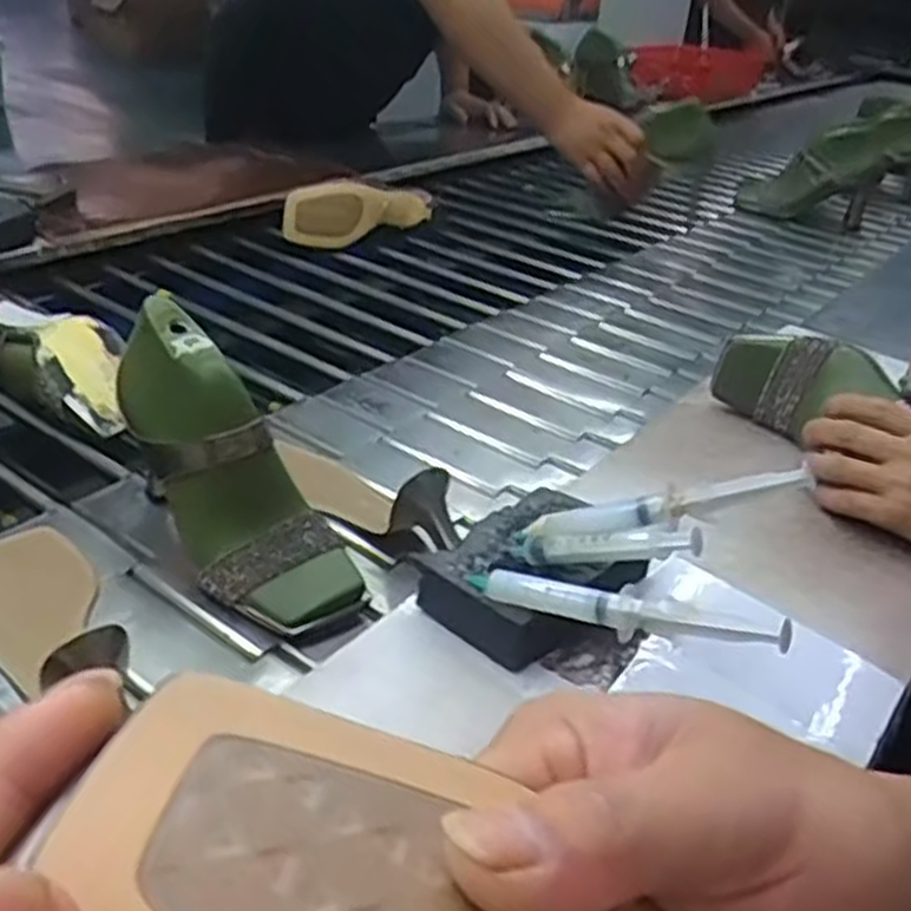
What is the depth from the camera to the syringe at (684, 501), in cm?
50.8
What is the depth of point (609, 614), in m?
0.46
